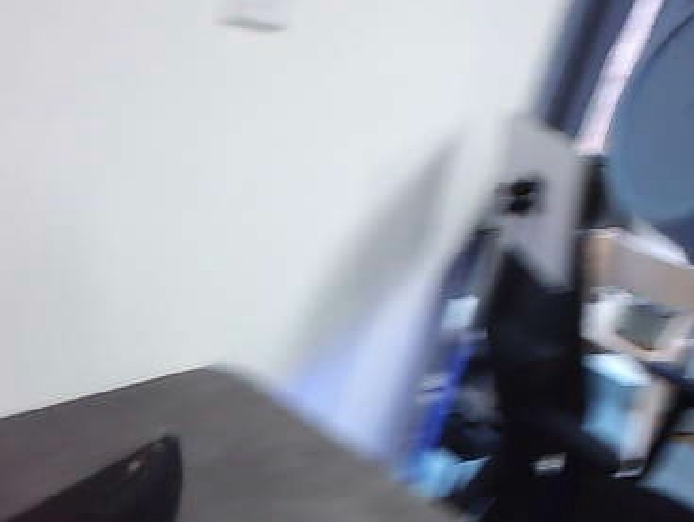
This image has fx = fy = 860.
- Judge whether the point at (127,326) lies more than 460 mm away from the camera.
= Yes
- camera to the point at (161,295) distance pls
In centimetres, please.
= 107.7
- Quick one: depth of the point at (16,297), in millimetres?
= 932
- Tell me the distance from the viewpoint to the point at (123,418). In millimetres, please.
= 1051
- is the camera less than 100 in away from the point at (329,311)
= Yes
